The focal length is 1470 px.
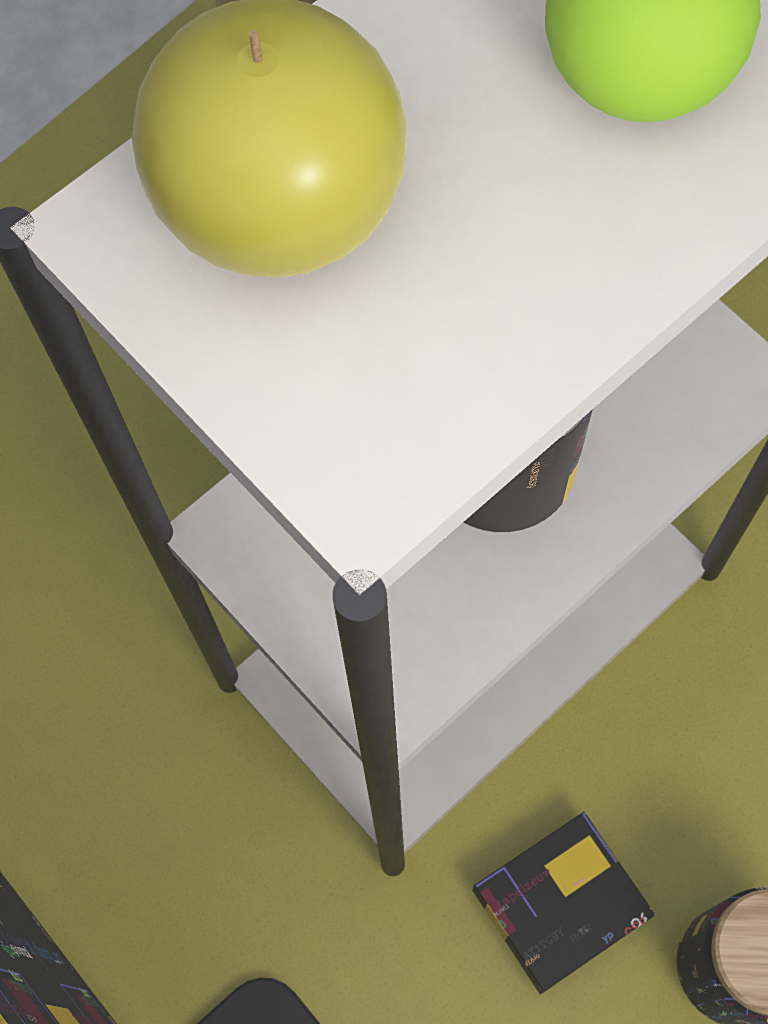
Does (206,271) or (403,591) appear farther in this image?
(403,591)

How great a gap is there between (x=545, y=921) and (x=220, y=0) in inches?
22.24

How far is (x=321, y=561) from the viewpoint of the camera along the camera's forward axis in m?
0.43

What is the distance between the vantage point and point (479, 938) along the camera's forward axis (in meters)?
0.93

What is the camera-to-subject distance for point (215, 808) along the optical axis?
3.161 ft

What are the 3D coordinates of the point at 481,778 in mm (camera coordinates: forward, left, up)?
(951, -63, -172)

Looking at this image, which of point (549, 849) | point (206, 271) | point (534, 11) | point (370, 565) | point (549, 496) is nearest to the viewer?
point (370, 565)

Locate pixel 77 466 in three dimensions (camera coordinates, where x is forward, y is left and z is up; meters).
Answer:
(1.052, 0.219, 0.033)

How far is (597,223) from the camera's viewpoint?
0.46 metres

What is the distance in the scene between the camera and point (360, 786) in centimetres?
95.1

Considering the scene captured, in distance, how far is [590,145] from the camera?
0.47 m

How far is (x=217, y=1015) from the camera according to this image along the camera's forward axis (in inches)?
35.75

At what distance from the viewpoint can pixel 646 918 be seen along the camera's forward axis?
0.90 metres

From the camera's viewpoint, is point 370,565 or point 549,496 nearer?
point 370,565

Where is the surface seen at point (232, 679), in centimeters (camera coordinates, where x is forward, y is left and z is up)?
(96.6, 9.9, -11.0)

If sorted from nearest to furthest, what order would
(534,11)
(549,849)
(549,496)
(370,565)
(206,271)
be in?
(370,565), (206,271), (534,11), (549,496), (549,849)

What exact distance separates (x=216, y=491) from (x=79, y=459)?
1.166ft

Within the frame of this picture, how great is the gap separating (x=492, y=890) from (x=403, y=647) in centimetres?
28.1

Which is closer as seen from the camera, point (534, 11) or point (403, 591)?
point (534, 11)

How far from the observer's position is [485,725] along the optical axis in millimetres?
964

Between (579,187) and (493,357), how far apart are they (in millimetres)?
66

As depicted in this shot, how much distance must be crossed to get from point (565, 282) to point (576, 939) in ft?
1.85

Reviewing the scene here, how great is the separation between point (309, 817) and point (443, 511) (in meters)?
0.58
